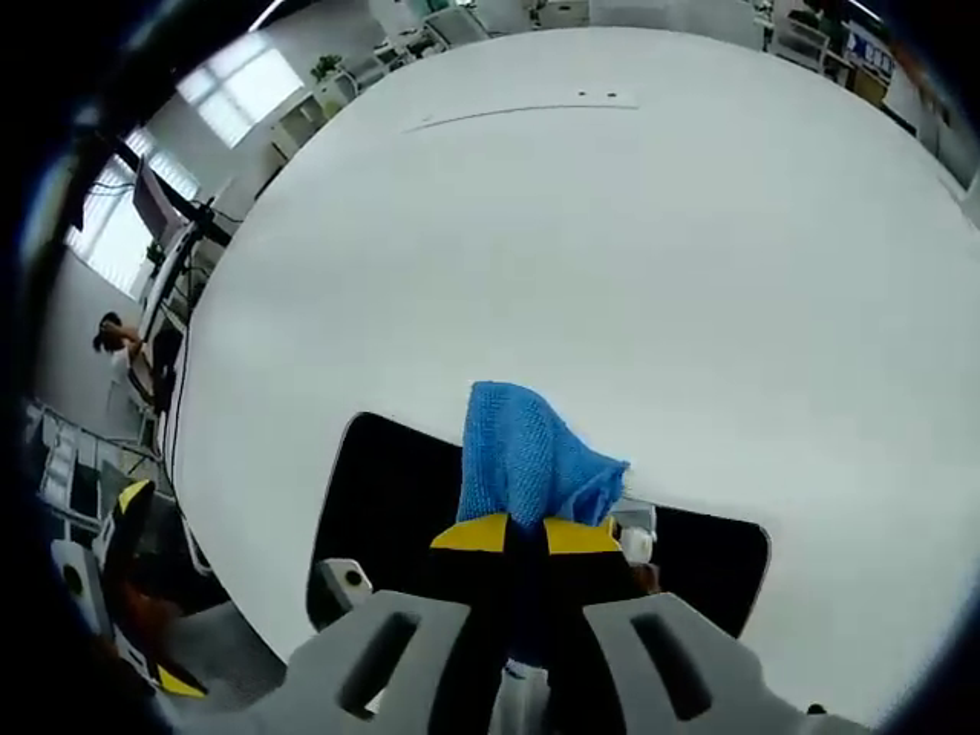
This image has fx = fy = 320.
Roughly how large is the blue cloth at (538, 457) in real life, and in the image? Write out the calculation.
Physical span ≈ 6.3 cm
Opposite edges: (463, 449), (626, 468)
Span in pixels = √((626 - 463)² + (468 - 449)²) = 164 px
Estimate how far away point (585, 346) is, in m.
0.15
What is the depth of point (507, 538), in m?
0.09
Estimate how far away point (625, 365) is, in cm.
14.6
